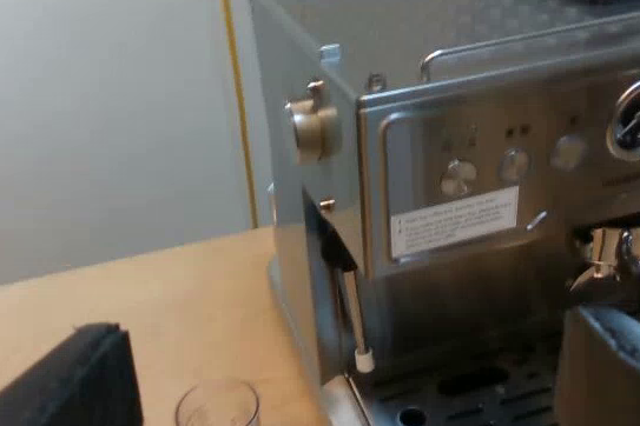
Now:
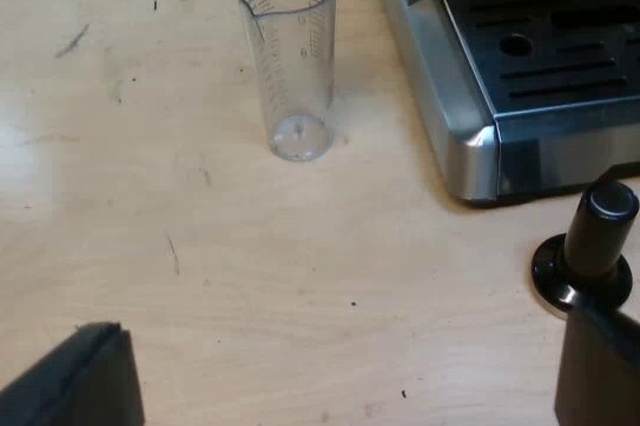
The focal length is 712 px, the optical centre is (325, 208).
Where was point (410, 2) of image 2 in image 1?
[323, 383]
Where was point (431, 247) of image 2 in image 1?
out of view
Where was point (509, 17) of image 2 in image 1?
[404, 389]
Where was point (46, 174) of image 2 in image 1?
out of view
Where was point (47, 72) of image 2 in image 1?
out of view
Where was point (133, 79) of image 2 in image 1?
out of view
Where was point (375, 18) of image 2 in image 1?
[296, 382]
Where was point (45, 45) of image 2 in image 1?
out of view
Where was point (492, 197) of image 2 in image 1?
out of view
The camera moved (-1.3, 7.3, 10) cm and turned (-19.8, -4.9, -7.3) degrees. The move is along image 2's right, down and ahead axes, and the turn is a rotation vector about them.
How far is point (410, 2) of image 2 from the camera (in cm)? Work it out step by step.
Same point in image 1: (323, 383)
Lens distortion: small
Corrected for the turn = (323, 383) rotated by (19.8, 4.9, 7.3) degrees = (378, 136)
Shift in y = 136 - 2 = 134 px
Pixels from centre = 136 - 208 = -72 px
Depth = (focal length * move down - pixels from centre * move ahead) / shift = (712 * 7.3 - (-72) * 10) / 134 = (5197.6 - (-720)) / 134 = 5917.6 / 134 = 44.2 cm
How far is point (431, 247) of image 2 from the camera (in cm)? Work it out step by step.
Same point in image 1: out of view, so can't triangulate
Depth ~ 39.5 cm
